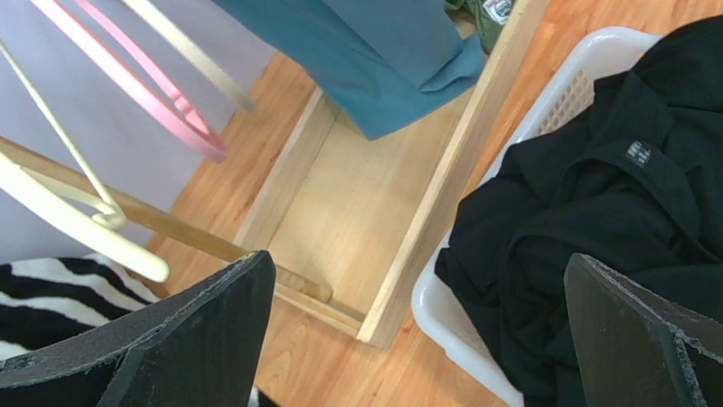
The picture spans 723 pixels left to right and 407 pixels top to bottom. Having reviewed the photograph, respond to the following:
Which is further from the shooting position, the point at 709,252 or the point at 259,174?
the point at 259,174

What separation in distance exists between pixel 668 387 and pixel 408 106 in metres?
0.613

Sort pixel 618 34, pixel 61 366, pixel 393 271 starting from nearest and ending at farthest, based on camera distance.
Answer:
pixel 61 366
pixel 618 34
pixel 393 271

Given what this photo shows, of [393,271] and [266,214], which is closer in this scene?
[393,271]

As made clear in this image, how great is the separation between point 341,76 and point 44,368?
59.1 centimetres

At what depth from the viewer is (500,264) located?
41.8 cm

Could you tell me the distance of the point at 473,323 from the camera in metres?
0.445

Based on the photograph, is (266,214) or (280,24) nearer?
(280,24)

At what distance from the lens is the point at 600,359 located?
115 mm

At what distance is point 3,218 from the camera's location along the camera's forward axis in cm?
69.2

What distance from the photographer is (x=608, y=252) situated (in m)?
0.363

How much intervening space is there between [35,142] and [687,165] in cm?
70.9

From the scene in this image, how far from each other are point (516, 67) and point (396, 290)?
0.311 meters

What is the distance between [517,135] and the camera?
0.497 meters

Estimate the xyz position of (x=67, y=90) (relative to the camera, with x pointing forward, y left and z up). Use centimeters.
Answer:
(68.7, 35.5, 13.8)

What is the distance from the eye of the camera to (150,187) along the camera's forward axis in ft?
2.676

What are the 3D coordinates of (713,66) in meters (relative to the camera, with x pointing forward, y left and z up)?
(0.401, -0.287, 0.112)

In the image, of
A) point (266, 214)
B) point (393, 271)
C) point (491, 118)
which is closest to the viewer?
point (393, 271)

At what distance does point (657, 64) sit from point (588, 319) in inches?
15.68

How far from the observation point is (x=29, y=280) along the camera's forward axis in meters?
0.650

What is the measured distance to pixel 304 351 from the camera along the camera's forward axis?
25.30 inches

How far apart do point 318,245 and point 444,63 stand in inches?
10.88

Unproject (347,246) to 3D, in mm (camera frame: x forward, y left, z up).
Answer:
(663, 15, -52)
